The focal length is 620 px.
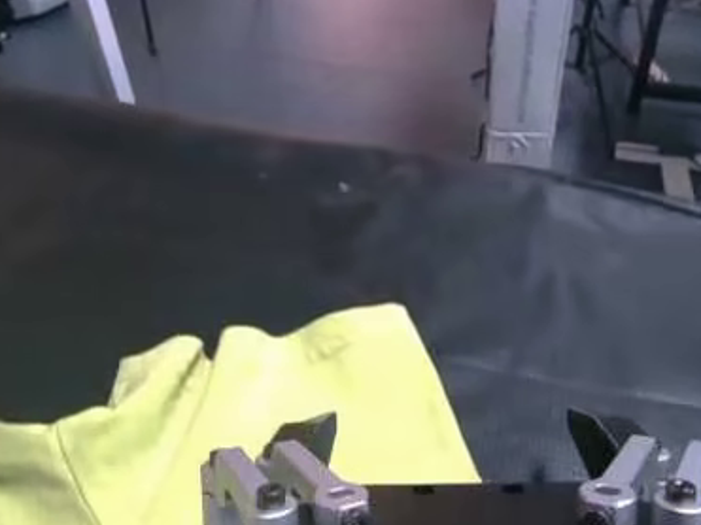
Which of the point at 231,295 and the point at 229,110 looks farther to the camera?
the point at 229,110

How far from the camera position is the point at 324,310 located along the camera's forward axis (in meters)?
0.308

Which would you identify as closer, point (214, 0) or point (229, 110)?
point (229, 110)

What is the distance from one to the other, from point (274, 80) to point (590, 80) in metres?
1.164

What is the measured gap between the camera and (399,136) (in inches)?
81.47

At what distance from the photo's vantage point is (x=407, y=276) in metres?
0.322

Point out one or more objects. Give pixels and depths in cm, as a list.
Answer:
- sleeve (325, 393): 26.9 cm

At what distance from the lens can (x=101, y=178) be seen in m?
0.408

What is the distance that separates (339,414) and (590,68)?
2230mm

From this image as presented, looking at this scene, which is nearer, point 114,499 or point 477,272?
point 114,499

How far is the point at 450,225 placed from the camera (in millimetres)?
349

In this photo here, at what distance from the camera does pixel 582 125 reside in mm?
1908

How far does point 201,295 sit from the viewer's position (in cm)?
32.4

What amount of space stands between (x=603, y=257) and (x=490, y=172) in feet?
0.315

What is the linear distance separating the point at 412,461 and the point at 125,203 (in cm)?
24.1

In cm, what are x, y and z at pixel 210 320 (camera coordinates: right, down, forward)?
(-6.6, 2.8, 31.0)

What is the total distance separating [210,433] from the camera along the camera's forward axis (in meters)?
0.267

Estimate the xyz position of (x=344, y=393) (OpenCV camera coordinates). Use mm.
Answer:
(-2, 56, 267)
